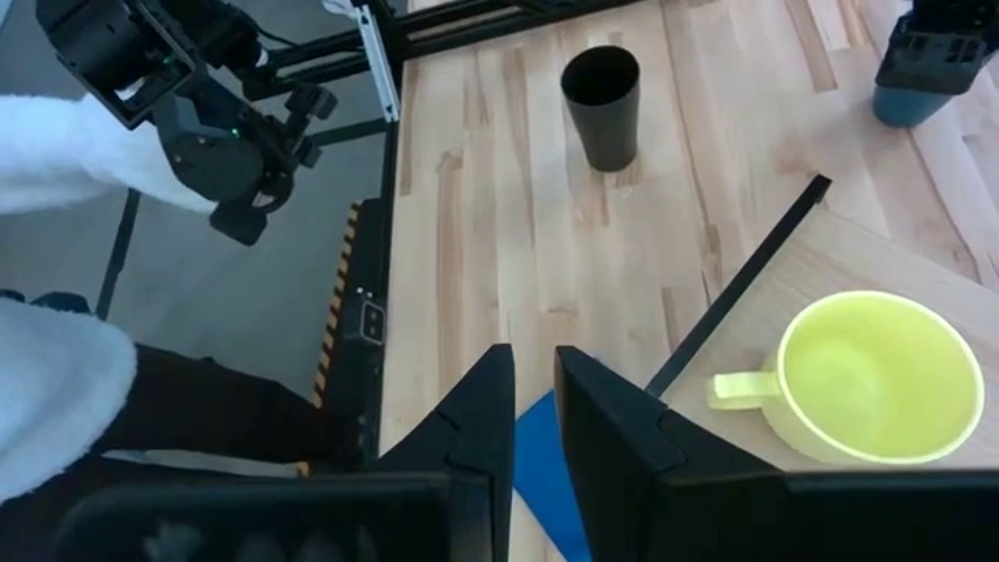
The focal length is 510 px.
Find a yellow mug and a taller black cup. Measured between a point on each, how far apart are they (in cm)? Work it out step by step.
Yellow mug: pixel (865, 391), depth ~ 31.2 cm
Taller black cup: pixel (601, 71), depth ~ 52.8 cm
Gap across the image ~ 31.1 cm
Depth gap = 52.8 - 31.2 = 21.6 cm
Straight-line distance = sqrt(gap across the image**2 + depth gap**2) = sqrt(31.1**2 + 21.6**2) = 37.9 cm
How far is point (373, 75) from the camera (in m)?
0.724
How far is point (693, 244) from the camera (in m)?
0.545
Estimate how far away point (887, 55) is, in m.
0.376
